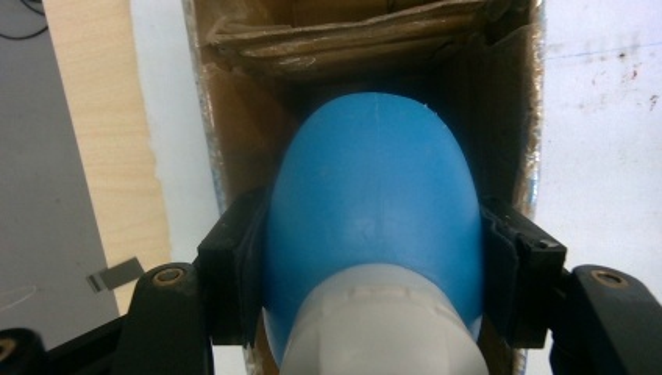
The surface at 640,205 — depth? 26.4 cm
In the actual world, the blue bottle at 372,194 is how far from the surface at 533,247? 3.6 cm
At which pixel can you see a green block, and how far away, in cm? green block not visible
